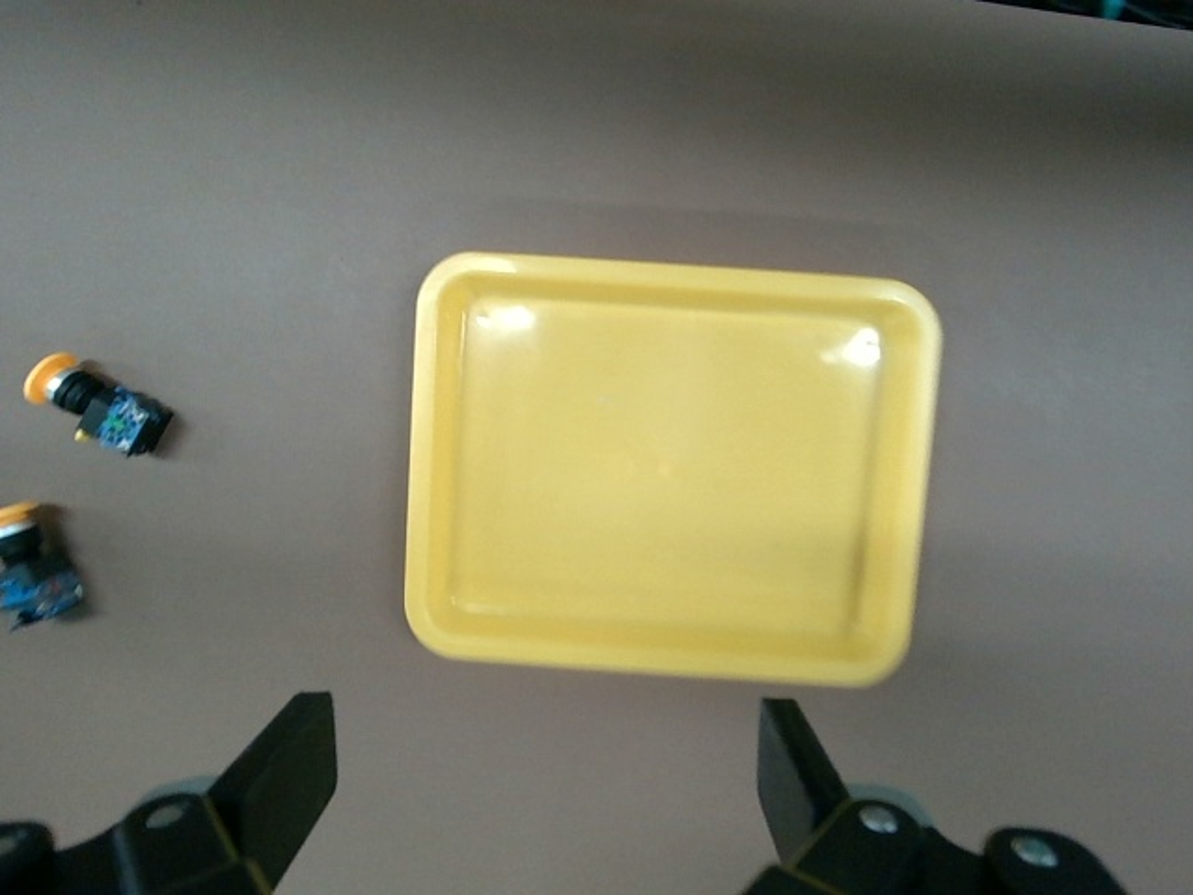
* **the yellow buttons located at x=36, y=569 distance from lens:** 48 cm
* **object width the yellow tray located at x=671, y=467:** 34 cm
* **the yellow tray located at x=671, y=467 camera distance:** 49 cm
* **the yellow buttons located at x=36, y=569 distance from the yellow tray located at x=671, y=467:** 44 cm
